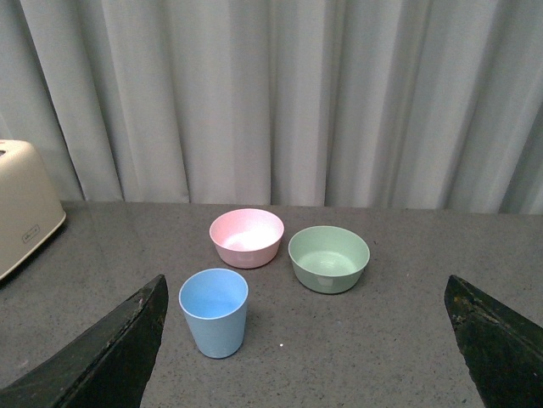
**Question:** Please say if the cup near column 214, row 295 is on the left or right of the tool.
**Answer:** left

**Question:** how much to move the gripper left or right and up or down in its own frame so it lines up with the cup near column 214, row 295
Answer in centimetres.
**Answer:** left by 8.0 cm and down by 23.2 cm

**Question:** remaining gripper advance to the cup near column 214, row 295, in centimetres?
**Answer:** 23.0 cm

